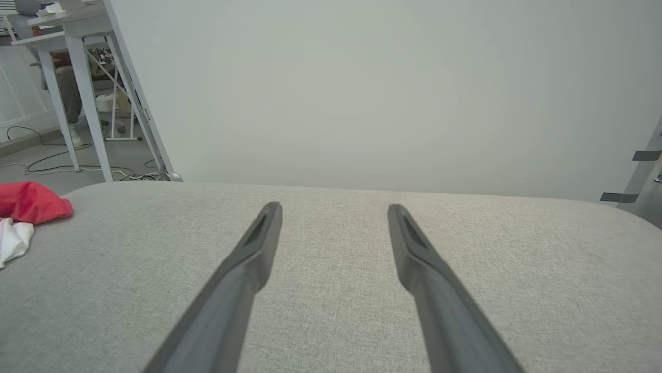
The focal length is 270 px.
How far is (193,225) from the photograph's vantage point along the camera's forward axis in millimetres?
378

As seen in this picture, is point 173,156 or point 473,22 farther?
point 173,156

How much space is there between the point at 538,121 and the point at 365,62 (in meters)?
0.354

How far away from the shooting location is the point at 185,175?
33.86 inches

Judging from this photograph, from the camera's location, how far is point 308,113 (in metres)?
0.636

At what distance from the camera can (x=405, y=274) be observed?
0.277ft

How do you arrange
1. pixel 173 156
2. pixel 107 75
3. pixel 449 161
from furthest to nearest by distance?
pixel 107 75 → pixel 173 156 → pixel 449 161

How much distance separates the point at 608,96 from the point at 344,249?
21.72 inches

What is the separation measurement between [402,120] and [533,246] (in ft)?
1.164

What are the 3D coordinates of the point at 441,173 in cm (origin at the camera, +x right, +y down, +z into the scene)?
(25.2, -3.0, 61.5)

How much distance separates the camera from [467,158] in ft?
1.911

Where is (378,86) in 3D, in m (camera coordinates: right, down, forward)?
(0.100, -0.210, 0.561)

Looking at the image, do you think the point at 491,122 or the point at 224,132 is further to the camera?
the point at 224,132

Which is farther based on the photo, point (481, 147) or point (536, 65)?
point (481, 147)

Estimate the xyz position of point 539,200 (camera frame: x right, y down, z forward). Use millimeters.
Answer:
(334, 22, 427)

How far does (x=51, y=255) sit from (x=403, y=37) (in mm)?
664

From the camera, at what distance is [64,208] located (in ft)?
1.373

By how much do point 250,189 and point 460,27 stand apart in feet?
1.572

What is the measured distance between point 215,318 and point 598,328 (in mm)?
313

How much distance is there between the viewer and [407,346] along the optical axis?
215mm

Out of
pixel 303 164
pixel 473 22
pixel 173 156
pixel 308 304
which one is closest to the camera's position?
pixel 308 304

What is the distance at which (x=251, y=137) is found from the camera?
71.5 cm

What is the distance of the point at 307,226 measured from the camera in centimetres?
36.2
